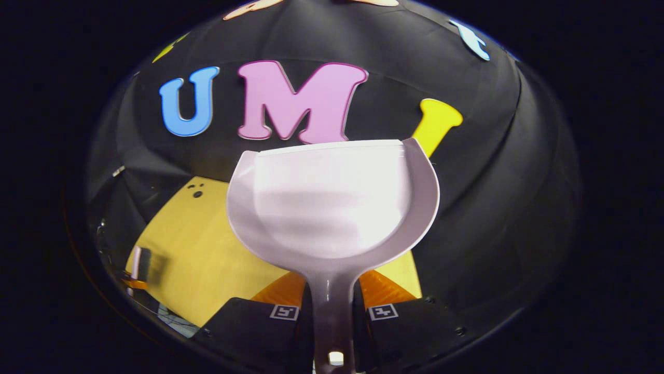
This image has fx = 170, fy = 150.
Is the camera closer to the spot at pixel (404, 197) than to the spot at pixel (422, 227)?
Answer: No
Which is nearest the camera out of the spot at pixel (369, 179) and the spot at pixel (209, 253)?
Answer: The spot at pixel (369, 179), it seems.
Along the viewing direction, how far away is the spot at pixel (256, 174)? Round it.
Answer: The camera is 18cm from the spot at pixel (256, 174).
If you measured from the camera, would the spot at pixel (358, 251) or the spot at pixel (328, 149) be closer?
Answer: The spot at pixel (358, 251) is nearer.
